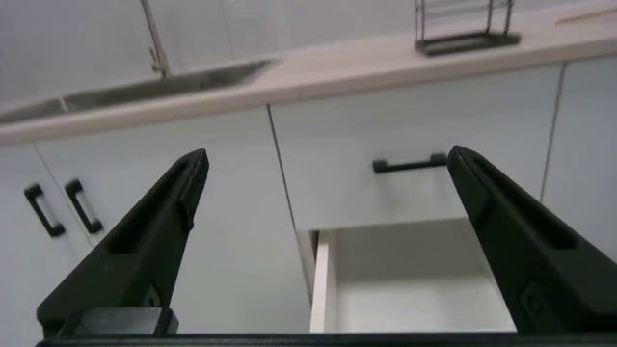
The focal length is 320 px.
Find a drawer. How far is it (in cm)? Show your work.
Pixel: (485, 114)
Edge pixels: (285, 173), (548, 135)
Size in the image = √((548 - 285)² + (173 - 135)²) = 266 px
Actual size ≈ 37.1 cm
Depth = focal length × actual size / size in the image = 320 × 37.1 / 266 = 44.6 cm
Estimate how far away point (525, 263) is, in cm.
8.4
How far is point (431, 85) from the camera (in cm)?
41.2
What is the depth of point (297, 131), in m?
0.45
